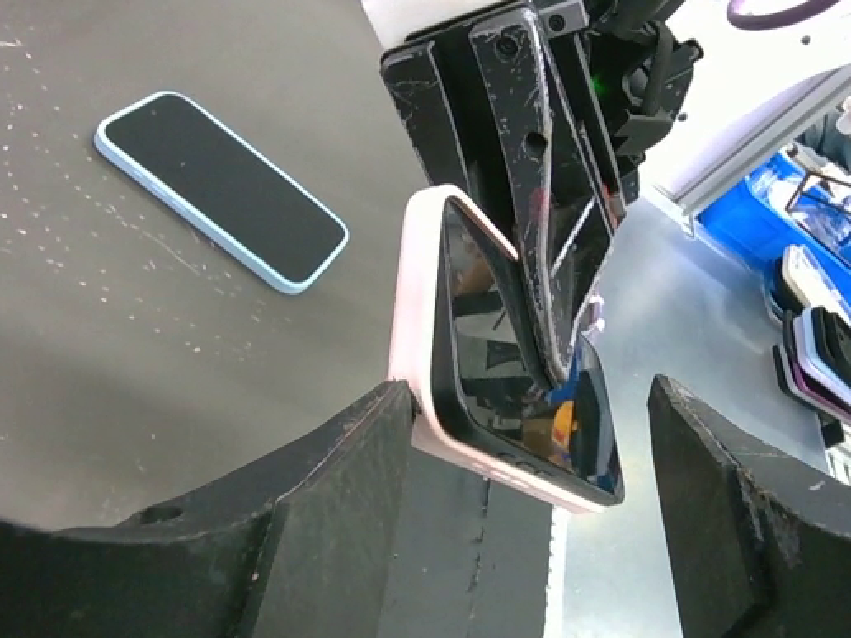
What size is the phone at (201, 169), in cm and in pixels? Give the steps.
Physical span: about 15.1 cm
Opposite edges: (124, 109), (325, 266)
Span in pixels = sqrt((325 - 124)^2 + (266 - 109)^2) = 255 px
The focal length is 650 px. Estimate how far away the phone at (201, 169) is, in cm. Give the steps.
Depth = focal length * physical span / span in pixels = 650 * 15.1 / 255 = 38.5 cm
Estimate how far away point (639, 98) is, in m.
0.347
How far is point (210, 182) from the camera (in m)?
0.401
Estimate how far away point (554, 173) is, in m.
0.241
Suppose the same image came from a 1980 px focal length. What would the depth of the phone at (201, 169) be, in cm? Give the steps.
Depth = focal length * physical span / span in pixels = 1980 * 15.1 / 255 = 117.2 cm
